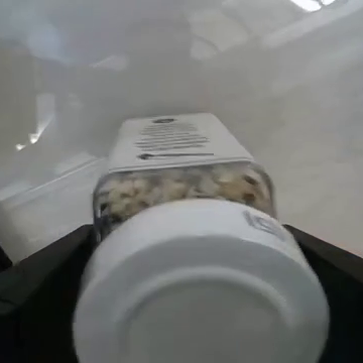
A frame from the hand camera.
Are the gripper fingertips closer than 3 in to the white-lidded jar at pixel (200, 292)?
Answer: yes
